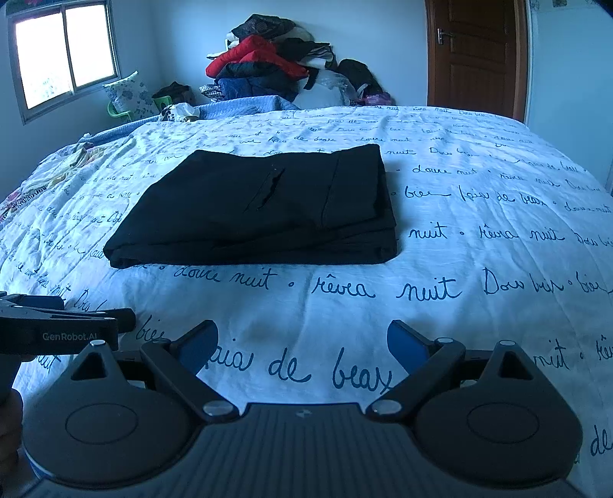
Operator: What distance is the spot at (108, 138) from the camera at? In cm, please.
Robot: 124.6 cm
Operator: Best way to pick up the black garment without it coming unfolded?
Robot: Pinch through all the layers at a thick folded edge and lift slowly.
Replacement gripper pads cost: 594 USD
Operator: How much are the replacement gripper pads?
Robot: 594 USD
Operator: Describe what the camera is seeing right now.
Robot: A gripper is over a bed with a script-print sheet and a folded black garment on it, with a heap of clothes, a window and a brown door behind.
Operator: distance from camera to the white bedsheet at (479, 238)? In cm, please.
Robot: 21.4 cm
